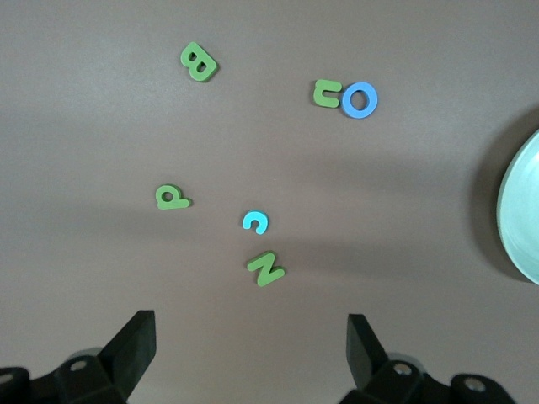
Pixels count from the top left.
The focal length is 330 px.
**Must the jaws be moved left so they line up with the blue plate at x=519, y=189? Yes or no?**
no

**To aim at the blue plate, must I shift up or down in what my camera sees? Use a full sentence.**
To point right at the blue plate, the image-frame shift for the gripper is up.

**Would a 42 centimeters advance of the TCP along its approach vector fall short of the blue plate? Yes or no?**
no

